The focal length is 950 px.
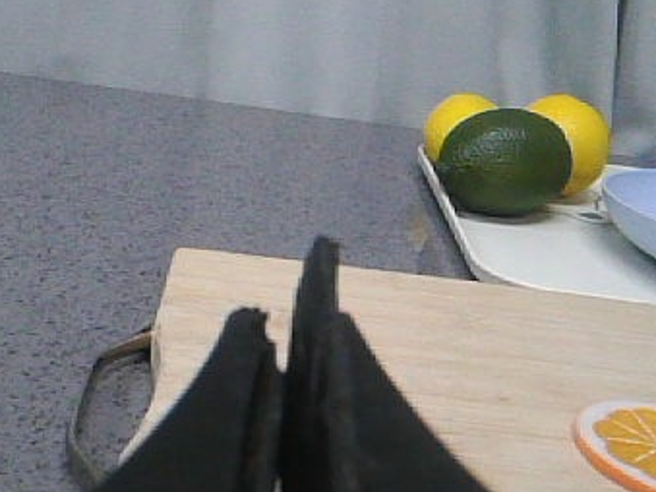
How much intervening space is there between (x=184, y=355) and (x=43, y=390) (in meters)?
0.049

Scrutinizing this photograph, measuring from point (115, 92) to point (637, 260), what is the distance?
432 mm

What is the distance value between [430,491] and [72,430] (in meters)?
0.231

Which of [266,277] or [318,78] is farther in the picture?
[318,78]

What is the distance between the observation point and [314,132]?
2.404 ft

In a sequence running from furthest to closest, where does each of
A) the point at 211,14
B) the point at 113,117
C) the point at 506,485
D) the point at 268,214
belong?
the point at 211,14, the point at 113,117, the point at 268,214, the point at 506,485

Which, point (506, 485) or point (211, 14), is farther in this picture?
point (211, 14)

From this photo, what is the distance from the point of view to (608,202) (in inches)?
21.43

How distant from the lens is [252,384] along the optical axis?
101 millimetres

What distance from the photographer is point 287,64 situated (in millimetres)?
772

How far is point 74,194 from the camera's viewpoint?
1.700 feet

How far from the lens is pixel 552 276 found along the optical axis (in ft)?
1.647

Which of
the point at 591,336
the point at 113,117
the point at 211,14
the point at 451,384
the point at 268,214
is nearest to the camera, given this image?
the point at 451,384

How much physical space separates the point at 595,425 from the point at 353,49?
502mm

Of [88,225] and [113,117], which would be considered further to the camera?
[113,117]

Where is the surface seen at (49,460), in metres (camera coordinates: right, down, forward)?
(-0.084, 0.064, 0.292)

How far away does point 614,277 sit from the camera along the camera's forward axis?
1.682ft

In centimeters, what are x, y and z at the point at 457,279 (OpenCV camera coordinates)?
(5.9, 1.5, 43.9)

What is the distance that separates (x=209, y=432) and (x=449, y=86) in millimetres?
730

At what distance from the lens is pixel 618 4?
760 millimetres

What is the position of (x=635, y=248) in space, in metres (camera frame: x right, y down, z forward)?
(0.180, 0.001, 0.566)

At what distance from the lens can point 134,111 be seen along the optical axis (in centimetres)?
71.3

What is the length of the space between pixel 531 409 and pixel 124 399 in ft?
0.459
